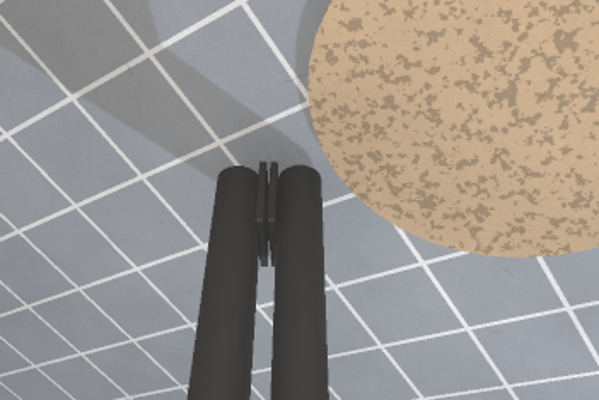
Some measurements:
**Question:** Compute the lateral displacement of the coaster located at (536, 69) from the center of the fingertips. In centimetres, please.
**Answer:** Looks like 5.7 centimetres right.

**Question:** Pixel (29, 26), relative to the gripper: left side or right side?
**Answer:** Easy: left.

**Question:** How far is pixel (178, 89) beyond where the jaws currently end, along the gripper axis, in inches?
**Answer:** 0.5 inches ahead.

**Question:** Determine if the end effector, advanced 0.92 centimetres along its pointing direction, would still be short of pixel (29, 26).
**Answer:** yes

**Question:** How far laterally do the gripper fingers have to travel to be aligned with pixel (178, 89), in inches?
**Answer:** 0.9 inches left, roughly.

